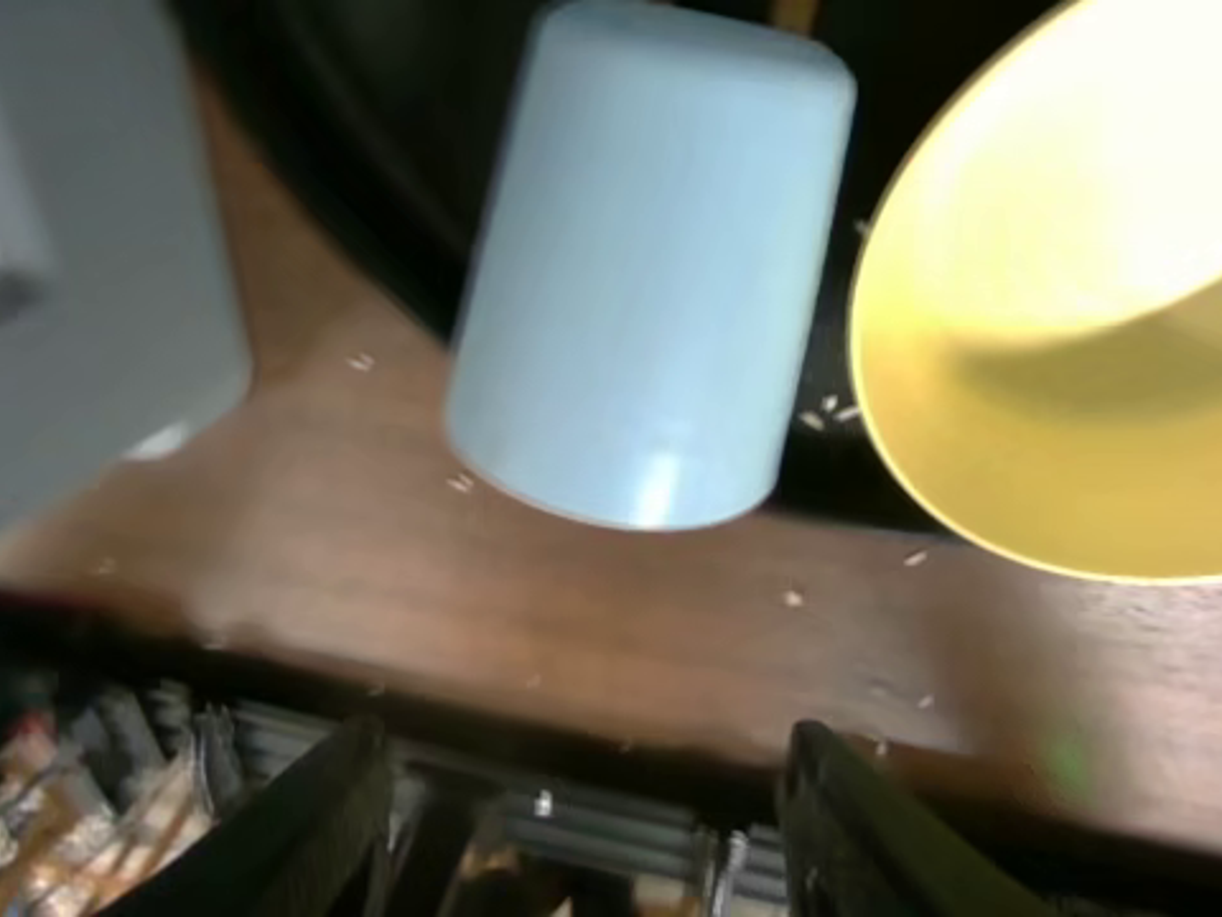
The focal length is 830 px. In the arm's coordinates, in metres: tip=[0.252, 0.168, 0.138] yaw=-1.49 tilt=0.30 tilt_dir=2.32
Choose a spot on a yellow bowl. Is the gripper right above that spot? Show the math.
Yellow bowl: pixel (1151, 281)
Spot straight below the gripper: (676, 424)
Offset right in the image ≈ 0.098 m
Offset up in the image ≈ 0.008 m
Image right, in the arm's axes = (cos(yaw), sin(yaw)) = (cos(-1.49), sin(-1.49)) = (0.081, -0.997)
Image up, in the arm's axes = (-sin(yaw), cos(yaw)) = (0.997, 0.081)
Move = offset right × image right + offset up × image up = 0.098 × (0.081, -0.997) + 0.008 × (0.997, 0.081) = (0.016, -0.097) m
New position = tip + move = (0.252, 0.168) + (0.016, -0.097) = (0.268, 0.071) m
Distance to move = √(0.016² + (-0.097)²) = 0.098 m
Lined up (within 0.02 m)? 0.098 ≥ 0.02, so no
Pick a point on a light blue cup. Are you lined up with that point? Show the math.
Light blue cup: pixel (650, 268)
Spot straight below the gripper: (676, 424)
Offset right in the image ≈ -0.007 m
Offset up in the image ≈ 0.027 m
Image right, in the arm's axes = (cos(yaw), sin(yaw)) = (cos(-1.49), sin(-1.49)) = (0.081, -0.997)
Image up, in the arm's axes = (-sin(yaw), cos(yaw)) = (0.997, 0.081)
Move = offset right × image right + offset up × image up = -0.007 × (0.081, -0.997) + 0.027 × (0.997, 0.081) = (0.026, 0.009) m
New position = tip + move = (0.252, 0.168) + (0.026, 0.009) = (0.278, 0.177) m
Distance to move = √(0.026² + 0.009²) = 0.028 m
Lined up (within 0.02 m)? 0.028 ≥ 0.02, so no
